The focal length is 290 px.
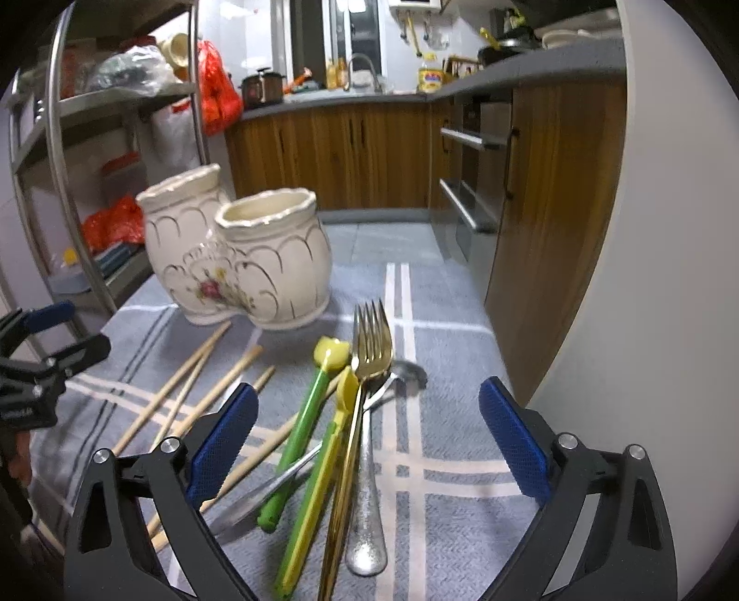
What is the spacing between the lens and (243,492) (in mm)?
123

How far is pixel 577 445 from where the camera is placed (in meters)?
0.058

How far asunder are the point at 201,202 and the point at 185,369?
132mm

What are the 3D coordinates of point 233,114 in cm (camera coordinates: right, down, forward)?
(-72.1, -100.7, 112.0)

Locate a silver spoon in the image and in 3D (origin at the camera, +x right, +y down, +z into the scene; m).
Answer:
(369,486), at (0.000, 0.094, 0.127)

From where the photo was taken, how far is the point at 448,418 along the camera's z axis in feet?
0.518

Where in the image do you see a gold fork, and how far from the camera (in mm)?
(365, 370), 176 mm

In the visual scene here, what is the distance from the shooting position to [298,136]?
1.351m

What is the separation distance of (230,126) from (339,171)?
74.4cm

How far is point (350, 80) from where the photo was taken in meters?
1.475

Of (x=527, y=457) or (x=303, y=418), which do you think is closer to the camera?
(x=527, y=457)

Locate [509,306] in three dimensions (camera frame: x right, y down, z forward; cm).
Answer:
(29.0, 0.2, 54.5)

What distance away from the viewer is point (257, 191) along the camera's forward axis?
5.114 ft

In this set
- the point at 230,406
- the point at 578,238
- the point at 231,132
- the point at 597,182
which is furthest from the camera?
the point at 231,132

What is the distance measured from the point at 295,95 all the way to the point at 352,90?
43.6 centimetres

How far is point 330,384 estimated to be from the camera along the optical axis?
0.182 metres

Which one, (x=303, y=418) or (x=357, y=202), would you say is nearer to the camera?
(x=303, y=418)

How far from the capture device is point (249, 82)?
1201 millimetres

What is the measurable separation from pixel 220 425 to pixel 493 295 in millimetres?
662
